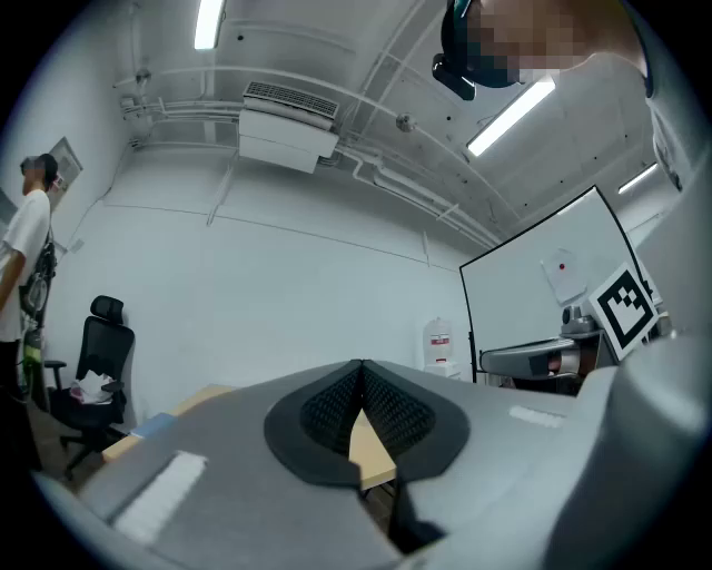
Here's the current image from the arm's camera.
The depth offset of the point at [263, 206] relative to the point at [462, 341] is -0.61 metres.
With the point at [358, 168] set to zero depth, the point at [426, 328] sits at 0.24 metres.
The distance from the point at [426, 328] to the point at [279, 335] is 1.43 metres.
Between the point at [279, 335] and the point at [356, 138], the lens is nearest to the point at [279, 335].
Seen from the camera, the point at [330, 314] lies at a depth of 1.35 metres.
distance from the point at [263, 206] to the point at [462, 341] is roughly 2.81 metres
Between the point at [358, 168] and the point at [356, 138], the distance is 0.40 metres.
